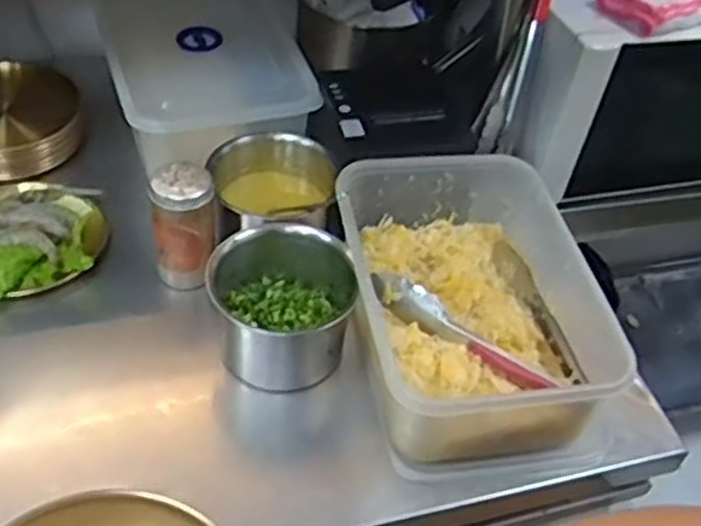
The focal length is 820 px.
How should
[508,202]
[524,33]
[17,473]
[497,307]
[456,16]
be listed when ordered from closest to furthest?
[17,473], [497,307], [508,202], [524,33], [456,16]

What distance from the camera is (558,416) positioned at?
689 mm

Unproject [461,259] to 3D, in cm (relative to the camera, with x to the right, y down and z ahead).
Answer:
(11.8, -0.3, 86.4)

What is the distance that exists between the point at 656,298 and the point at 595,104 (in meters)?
0.987

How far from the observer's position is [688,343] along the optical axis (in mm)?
1821

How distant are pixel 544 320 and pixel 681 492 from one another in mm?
1006

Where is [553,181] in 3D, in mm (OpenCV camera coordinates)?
(290, -117, 1164)

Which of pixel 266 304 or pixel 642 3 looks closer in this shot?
pixel 266 304

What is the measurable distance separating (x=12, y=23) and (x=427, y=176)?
62.6cm

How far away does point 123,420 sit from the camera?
2.416ft

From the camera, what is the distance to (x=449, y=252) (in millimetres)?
866

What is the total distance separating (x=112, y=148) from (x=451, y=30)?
0.531m

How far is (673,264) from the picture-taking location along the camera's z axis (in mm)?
1833

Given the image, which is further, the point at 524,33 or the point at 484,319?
the point at 524,33

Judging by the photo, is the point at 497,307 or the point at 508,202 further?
the point at 508,202

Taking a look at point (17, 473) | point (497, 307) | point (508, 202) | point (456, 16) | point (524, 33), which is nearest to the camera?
point (17, 473)

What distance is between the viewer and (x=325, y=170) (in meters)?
0.898

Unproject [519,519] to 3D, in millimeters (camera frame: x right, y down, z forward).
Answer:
(152, 231, 734)

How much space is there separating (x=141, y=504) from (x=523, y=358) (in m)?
0.392

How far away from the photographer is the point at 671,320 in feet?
5.997

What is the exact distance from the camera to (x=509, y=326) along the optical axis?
0.743 meters

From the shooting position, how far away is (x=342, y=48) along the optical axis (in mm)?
1071

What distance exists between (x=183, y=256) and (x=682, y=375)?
1370 mm
